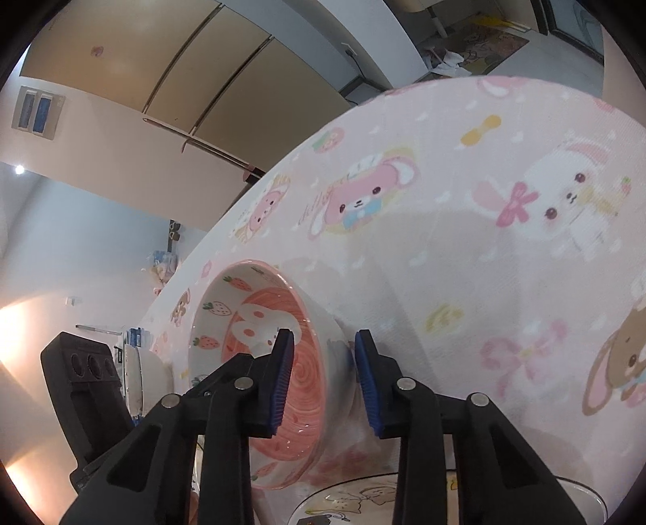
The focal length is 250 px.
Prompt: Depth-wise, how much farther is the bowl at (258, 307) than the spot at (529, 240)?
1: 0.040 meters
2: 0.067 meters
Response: 2

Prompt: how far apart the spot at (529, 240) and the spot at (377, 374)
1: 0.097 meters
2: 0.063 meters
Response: 1

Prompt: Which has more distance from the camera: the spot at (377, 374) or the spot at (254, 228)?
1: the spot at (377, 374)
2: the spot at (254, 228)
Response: 2

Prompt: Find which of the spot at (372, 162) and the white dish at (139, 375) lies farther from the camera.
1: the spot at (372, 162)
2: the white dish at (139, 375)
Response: 2

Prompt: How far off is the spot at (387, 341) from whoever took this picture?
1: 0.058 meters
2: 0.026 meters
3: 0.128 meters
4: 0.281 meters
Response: 3

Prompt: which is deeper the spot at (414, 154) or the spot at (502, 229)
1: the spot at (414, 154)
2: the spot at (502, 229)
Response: 1

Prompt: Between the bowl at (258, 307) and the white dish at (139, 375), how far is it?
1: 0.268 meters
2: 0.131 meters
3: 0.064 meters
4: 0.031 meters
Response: 1

